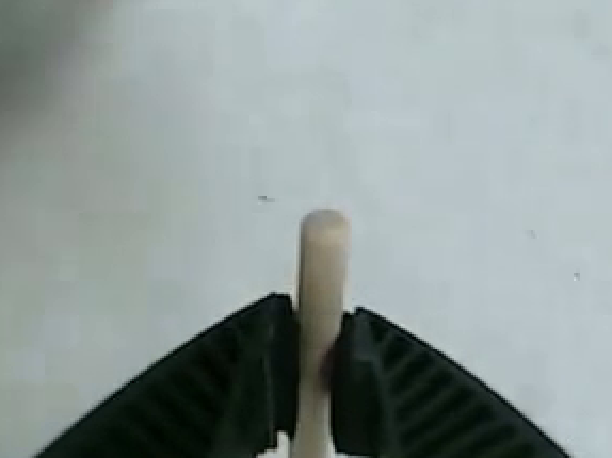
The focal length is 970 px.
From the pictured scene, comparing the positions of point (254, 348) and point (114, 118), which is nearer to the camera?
point (254, 348)

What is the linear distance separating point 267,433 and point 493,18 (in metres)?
0.121

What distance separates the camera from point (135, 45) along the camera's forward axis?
225 mm

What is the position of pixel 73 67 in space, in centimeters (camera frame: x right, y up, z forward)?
(-5.5, 3.8, 22.9)

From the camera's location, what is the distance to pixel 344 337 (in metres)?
0.133

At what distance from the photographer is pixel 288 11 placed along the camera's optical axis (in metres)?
0.217

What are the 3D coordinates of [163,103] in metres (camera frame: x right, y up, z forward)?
(-0.033, 0.029, 0.226)

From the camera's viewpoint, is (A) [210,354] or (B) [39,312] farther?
(B) [39,312]

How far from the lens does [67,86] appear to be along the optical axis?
230mm

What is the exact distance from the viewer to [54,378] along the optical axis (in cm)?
24.4

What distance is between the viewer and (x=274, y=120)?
0.222 meters

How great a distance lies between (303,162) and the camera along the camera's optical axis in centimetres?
22.3

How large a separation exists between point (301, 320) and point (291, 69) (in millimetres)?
96

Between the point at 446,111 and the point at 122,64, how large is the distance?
76 mm

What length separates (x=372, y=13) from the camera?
0.214 meters

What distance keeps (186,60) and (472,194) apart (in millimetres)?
72
